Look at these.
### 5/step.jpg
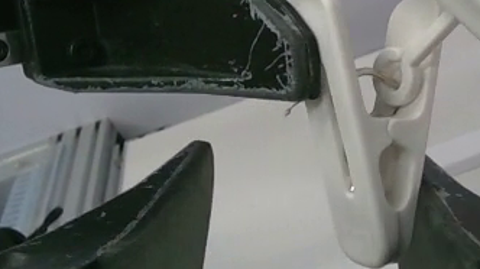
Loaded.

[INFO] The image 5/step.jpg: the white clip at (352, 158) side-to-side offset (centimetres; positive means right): 1.0
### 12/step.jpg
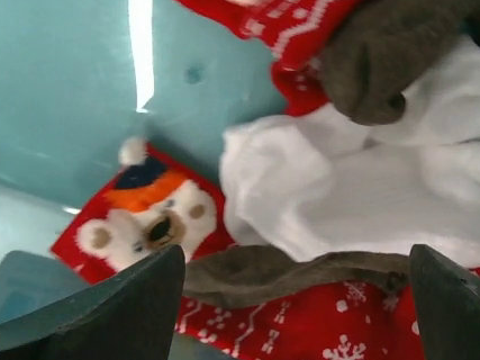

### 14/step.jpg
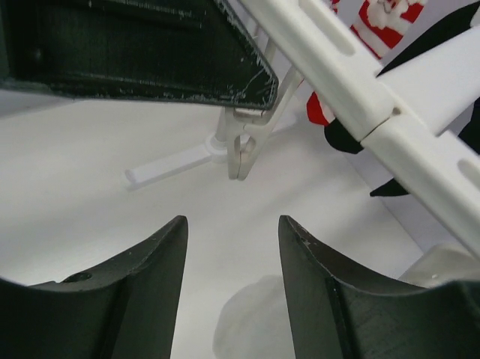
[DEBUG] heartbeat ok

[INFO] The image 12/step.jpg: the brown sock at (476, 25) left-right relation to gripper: right
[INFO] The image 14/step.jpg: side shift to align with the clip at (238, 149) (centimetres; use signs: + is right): 0.3
